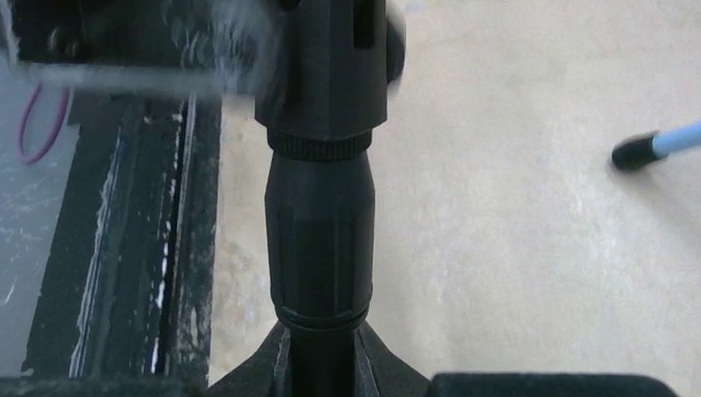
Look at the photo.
Query: Report the depth value at the surface at (x=110, y=29). Use centimeters.
Result: 9.1 centimetres
Query: Check: the surface at (x=404, y=324) nearer than 10 centimetres to camera?
Result: no
Query: Find the distance between the surface at (x=110, y=29) and the surface at (x=234, y=327). Use centimeters.
Result: 24.7 centimetres
